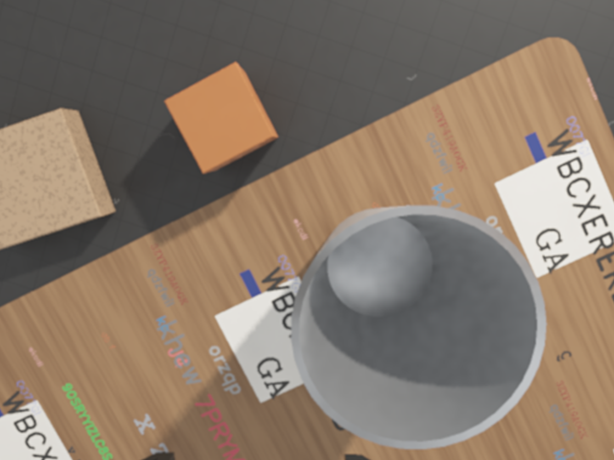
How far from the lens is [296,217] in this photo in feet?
1.012

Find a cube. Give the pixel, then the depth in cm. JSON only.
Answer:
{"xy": [221, 118], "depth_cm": 26.4}

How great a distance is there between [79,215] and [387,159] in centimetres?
16.2

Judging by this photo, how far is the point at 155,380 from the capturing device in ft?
1.059

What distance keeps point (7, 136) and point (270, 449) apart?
0.221 m

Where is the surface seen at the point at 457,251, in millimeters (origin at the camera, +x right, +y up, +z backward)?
(68, -10, -260)

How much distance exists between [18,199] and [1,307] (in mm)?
72

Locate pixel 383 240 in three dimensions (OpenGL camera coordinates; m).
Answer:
(0.041, -0.006, -0.306)

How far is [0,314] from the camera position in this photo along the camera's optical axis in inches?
12.49

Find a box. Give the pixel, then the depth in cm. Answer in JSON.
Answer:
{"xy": [33, 177], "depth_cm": 28.3}

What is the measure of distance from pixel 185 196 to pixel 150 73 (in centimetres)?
6.7

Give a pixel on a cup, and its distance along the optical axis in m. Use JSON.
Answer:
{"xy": [417, 325], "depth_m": 0.290}

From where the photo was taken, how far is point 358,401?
0.735 ft

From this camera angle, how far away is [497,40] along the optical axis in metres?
0.295

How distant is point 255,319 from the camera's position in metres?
0.317

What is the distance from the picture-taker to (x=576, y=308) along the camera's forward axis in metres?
0.315

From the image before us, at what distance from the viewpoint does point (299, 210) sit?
1.010 ft
